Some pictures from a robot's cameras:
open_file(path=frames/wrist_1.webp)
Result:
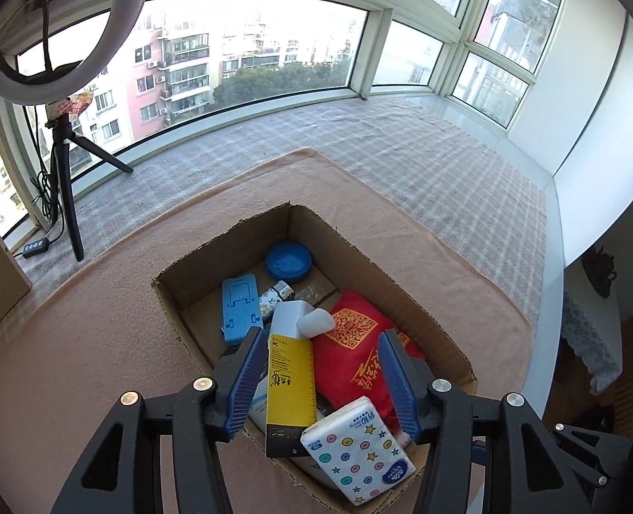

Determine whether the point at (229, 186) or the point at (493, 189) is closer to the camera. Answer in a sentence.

Of the two, the point at (229, 186) and the point at (493, 189), the one nearest the camera is the point at (229, 186).

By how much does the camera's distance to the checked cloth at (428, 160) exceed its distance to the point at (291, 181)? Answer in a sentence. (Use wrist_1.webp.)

The depth of the checked cloth at (428, 160) exceeds that of the point at (291, 181) by 0.140 metres.

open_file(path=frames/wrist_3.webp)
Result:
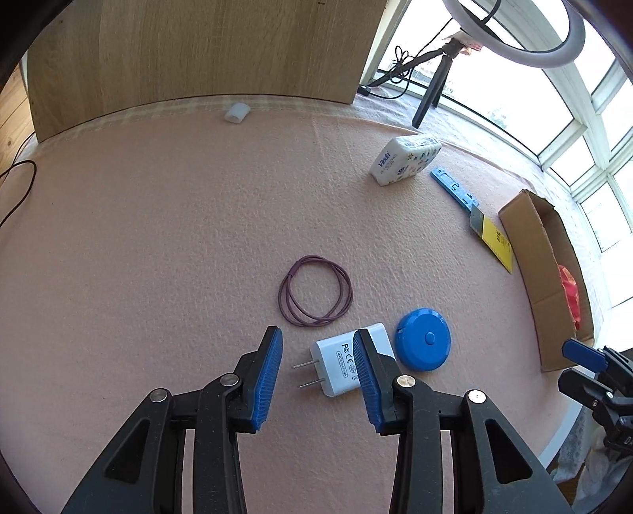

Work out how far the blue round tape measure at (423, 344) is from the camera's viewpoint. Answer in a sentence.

The distance from the camera to the blue round tape measure at (423, 344) is 0.161 metres.

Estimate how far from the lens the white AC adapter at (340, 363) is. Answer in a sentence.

The depth of the white AC adapter at (340, 363) is 0.133 metres.

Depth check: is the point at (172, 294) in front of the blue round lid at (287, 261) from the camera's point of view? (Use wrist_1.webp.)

Yes.

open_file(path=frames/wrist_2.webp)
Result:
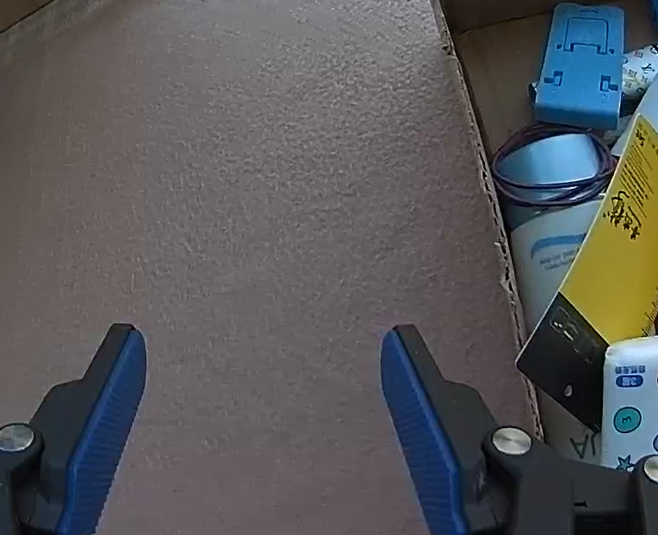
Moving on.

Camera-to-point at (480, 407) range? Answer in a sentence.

Looking through the camera, the point at (480, 407) is about 0.093 metres away.

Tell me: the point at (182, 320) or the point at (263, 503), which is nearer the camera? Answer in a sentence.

Looking at the point at (182, 320) and the point at (263, 503), what sits nearer the lens is the point at (263, 503).

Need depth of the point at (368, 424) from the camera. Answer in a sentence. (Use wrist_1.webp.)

The point at (368, 424) is at a depth of 0.142 metres.

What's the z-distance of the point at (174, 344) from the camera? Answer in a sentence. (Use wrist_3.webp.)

Judging by eye, the point at (174, 344) is 0.132 metres from the camera.

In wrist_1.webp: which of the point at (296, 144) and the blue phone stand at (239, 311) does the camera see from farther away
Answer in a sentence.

Looking at the point at (296, 144) and the blue phone stand at (239, 311), the one further back is the point at (296, 144).

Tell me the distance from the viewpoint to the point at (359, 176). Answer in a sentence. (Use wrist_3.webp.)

The picture puts the point at (359, 176) at a depth of 0.232 metres.

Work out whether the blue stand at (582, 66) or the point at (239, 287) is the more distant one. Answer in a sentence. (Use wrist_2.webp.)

Comparing the point at (239, 287) and the blue stand at (582, 66), the more distant object is the point at (239, 287).

